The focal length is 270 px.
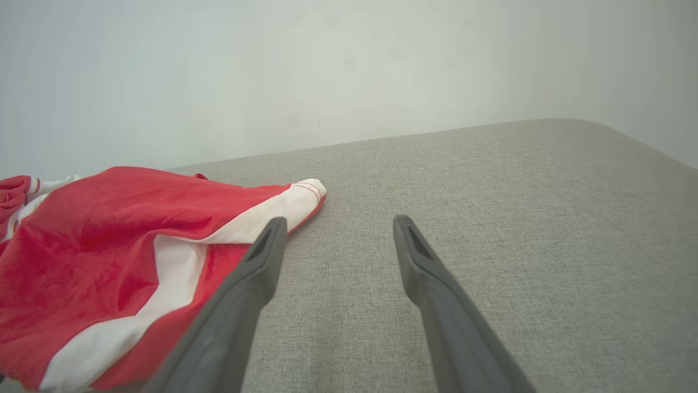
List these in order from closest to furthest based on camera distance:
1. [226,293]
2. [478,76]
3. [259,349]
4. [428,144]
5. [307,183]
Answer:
[226,293] → [259,349] → [307,183] → [428,144] → [478,76]

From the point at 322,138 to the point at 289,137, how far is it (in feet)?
0.25

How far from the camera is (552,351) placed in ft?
0.47

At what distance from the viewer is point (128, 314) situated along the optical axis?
0.17m

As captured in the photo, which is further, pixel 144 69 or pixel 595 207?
pixel 144 69

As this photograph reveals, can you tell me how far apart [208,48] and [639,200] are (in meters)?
0.69

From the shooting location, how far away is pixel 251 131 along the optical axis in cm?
60.7

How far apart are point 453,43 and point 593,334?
1.717 feet

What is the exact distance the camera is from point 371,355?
15.8 centimetres

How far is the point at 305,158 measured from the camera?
394mm

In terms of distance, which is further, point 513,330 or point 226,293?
point 513,330

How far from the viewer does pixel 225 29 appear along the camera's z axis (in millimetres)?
497

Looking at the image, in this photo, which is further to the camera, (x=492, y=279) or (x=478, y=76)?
(x=478, y=76)

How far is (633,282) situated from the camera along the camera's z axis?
16.4cm

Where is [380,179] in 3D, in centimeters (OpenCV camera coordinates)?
(3.5, -4.4, 30.2)

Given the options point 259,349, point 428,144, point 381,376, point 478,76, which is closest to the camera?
point 381,376

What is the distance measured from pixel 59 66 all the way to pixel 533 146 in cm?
93.6

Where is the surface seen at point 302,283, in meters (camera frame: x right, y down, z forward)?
(-0.036, 0.050, 0.203)

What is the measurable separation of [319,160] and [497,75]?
408 millimetres

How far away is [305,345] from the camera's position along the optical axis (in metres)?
0.17

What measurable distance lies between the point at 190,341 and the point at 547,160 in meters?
0.36

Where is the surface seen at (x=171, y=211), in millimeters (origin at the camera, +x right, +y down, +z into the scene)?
(-135, -5, 197)

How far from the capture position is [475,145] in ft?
1.15
